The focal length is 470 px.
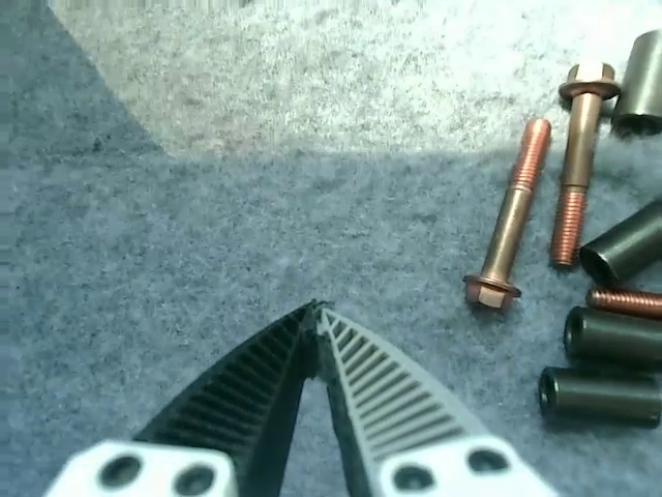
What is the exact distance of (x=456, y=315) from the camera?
175 mm

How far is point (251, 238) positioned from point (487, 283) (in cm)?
9.2

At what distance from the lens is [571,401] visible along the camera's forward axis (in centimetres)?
15.3

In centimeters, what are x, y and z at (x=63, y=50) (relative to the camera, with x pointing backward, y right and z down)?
(-21.3, -12.2, -9.0)

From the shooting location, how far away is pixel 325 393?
17.8cm

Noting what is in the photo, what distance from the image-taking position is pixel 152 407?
18.6 centimetres

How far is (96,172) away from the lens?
203 mm

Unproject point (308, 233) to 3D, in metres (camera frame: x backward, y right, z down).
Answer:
(-0.187, -0.009, -0.006)

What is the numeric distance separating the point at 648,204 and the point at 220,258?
15.9 cm

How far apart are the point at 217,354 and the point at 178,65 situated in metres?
0.125

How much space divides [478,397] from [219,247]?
115 millimetres

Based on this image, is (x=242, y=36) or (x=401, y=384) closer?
(x=401, y=384)

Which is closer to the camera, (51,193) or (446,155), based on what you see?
(446,155)

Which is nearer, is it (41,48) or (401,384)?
(401,384)

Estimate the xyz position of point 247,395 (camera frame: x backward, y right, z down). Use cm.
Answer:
(-9.6, -1.7, 3.0)

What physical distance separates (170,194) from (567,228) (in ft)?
0.511

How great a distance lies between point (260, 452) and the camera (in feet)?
0.278

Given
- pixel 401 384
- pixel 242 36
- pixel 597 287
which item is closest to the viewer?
pixel 401 384

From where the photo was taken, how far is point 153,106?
0.667 feet

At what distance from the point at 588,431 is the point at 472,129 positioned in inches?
4.63

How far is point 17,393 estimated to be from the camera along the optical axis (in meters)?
0.195

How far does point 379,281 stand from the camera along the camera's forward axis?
0.181m

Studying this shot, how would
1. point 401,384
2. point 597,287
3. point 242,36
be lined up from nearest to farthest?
point 401,384, point 597,287, point 242,36
